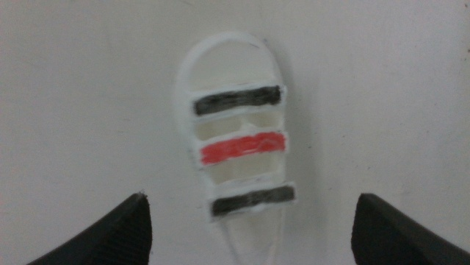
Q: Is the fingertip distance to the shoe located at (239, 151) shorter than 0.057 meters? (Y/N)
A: Y
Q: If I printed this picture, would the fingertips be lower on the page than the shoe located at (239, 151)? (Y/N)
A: Y
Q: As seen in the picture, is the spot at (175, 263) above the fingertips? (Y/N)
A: N
